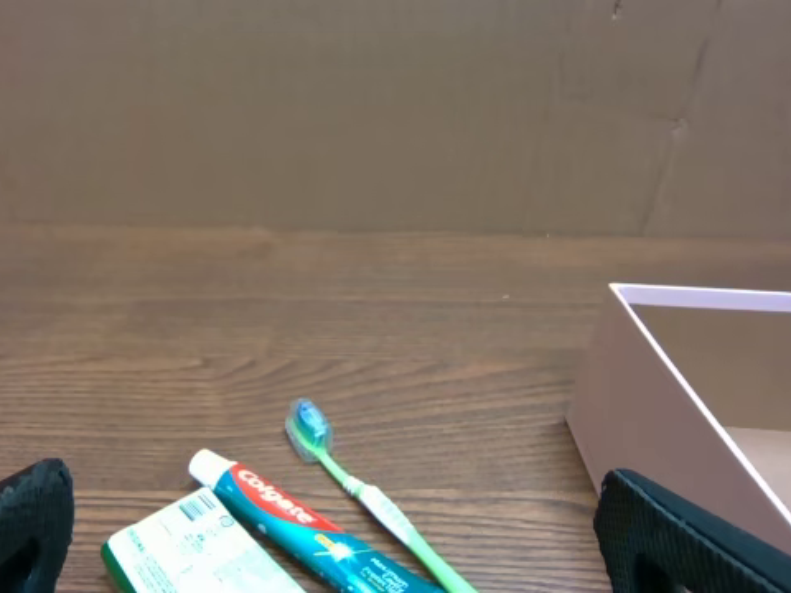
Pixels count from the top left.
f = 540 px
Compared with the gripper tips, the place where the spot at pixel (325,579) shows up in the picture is lower.
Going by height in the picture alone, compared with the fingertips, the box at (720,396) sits higher.
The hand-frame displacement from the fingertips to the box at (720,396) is 0.246 m right, 0.134 m down and 0.208 m forward.
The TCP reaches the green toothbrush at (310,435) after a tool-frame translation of 0.016 m left, 0.141 m down and 0.179 m forward.
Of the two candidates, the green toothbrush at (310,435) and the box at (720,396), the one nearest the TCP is the green toothbrush.
